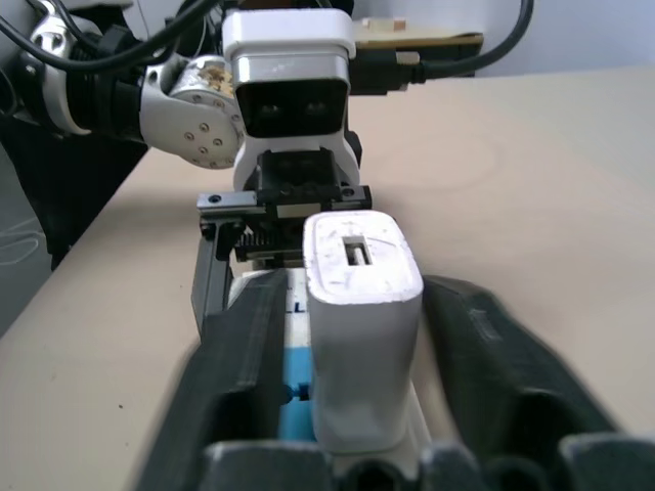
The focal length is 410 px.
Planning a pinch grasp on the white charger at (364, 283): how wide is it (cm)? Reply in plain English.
The white charger at (364, 283) is roughly 2.2 centimeters across.
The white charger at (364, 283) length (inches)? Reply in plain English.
The estimate for the length of the white charger at (364, 283) is 2.4 inches.
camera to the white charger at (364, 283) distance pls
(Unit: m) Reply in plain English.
Seen from the camera, the white charger at (364, 283) lies at a depth of 0.083 meters.
